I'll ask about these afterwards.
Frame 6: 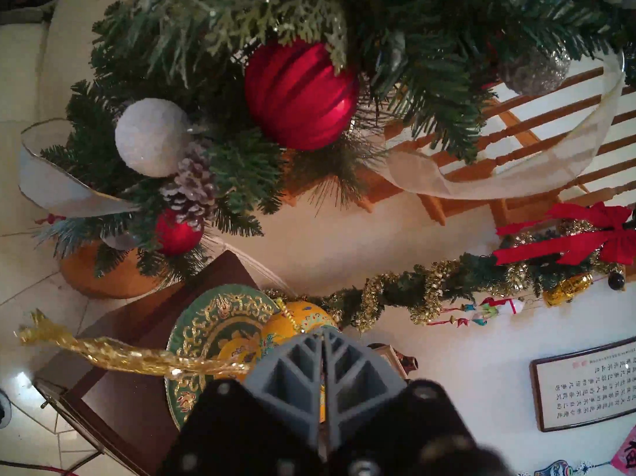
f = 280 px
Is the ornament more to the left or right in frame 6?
left
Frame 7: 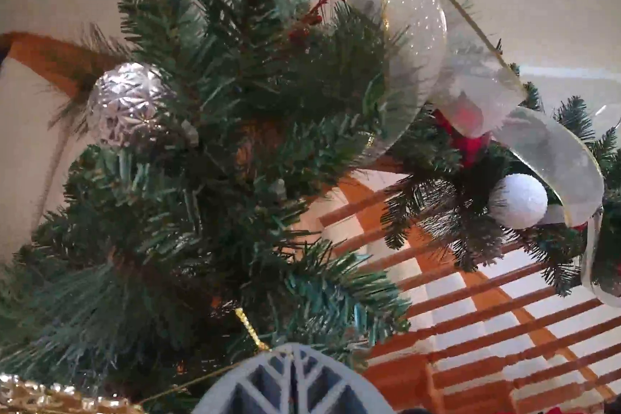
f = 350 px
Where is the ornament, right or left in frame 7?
right
